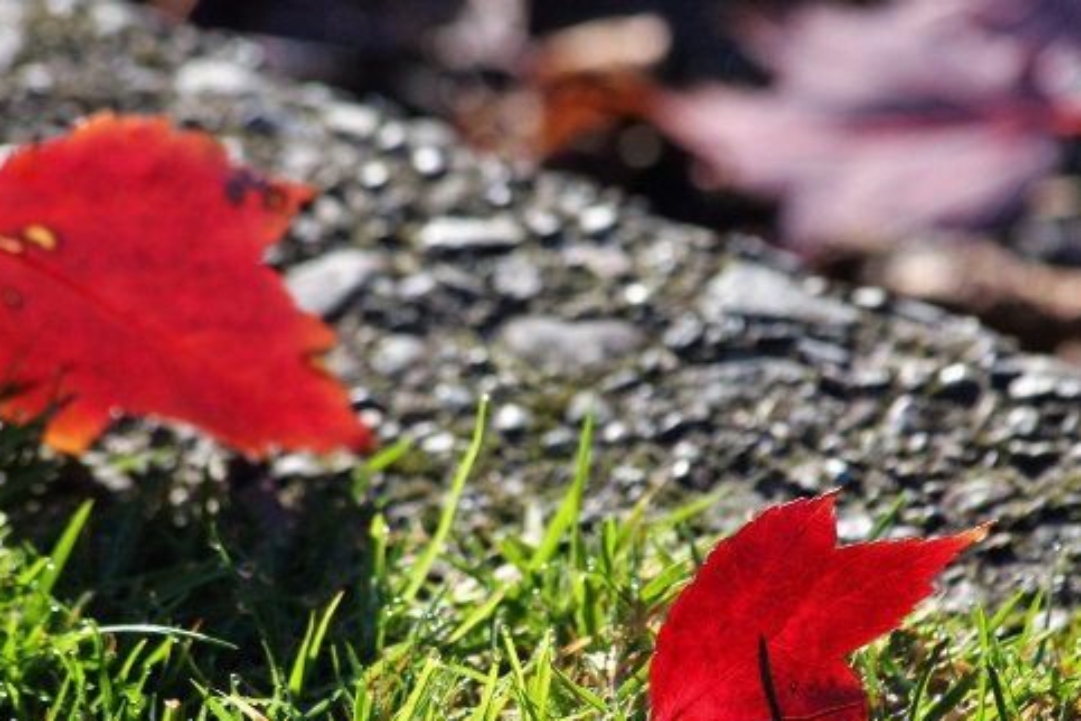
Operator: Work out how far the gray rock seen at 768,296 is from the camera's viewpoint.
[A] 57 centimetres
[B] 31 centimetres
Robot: B
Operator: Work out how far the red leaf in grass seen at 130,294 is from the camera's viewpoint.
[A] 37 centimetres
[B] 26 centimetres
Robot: B
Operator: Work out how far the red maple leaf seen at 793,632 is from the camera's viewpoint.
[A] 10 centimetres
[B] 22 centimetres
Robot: B
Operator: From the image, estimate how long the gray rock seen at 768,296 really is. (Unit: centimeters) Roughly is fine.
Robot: 2 centimetres
